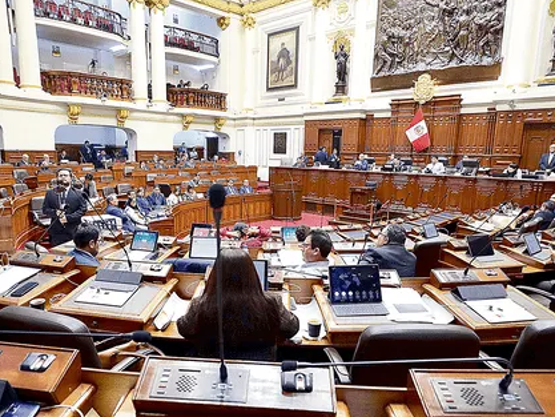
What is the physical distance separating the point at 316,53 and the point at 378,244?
1215 centimetres

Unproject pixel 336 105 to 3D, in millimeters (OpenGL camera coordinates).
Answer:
(2063, 3677, -14147)

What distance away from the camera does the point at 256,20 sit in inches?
653

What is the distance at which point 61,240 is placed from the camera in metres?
5.48

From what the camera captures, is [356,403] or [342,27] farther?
[342,27]

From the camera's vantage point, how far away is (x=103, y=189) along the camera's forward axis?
786 centimetres

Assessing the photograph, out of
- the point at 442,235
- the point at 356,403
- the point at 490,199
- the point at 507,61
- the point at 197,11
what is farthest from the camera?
the point at 197,11

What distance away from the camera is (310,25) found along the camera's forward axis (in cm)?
1484

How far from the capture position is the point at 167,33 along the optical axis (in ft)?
53.5

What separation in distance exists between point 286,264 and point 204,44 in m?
16.0

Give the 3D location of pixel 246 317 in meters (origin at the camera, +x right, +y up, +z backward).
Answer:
(-0.14, -0.50, -1.73)

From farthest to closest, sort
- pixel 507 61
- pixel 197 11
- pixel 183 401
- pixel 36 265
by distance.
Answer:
pixel 197 11 → pixel 507 61 → pixel 36 265 → pixel 183 401

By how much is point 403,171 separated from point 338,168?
6.41 ft

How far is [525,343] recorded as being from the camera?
178cm

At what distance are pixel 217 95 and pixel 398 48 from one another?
24.6 feet

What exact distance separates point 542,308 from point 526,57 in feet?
33.6

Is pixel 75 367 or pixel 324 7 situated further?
pixel 324 7

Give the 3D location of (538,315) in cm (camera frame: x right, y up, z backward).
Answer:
(161, -67, -248)

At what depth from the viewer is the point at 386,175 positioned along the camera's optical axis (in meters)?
10.2

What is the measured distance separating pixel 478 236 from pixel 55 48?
54.1 feet

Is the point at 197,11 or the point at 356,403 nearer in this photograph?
the point at 356,403

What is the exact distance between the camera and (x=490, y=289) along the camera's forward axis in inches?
106

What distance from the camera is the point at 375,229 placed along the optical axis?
5.72 metres
